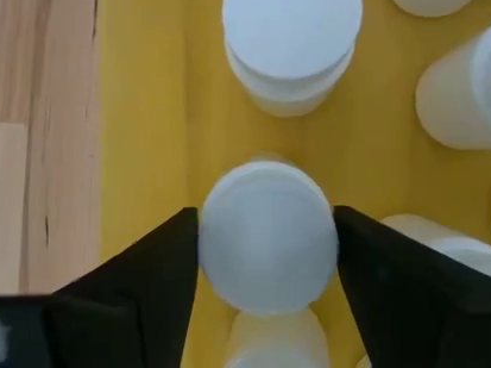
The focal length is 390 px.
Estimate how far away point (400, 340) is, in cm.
7.1
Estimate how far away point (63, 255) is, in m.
0.180
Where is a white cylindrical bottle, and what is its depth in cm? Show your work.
Pixel: (291, 18)
Opposite edges: (224, 29), (358, 29)
Size in the image = 358 - 224 = 134 px
Actual size ≈ 3.3 cm
Distance from the camera = focal length * actual size / size in the image = 390 * 3.3 / 134 = 9.6 cm
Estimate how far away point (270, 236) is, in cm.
9.6
